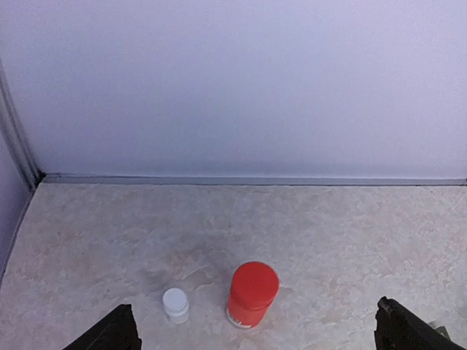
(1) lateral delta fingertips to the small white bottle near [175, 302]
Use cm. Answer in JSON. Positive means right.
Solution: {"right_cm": -9.2}
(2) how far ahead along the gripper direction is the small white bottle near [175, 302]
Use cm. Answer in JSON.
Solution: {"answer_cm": 15.2}
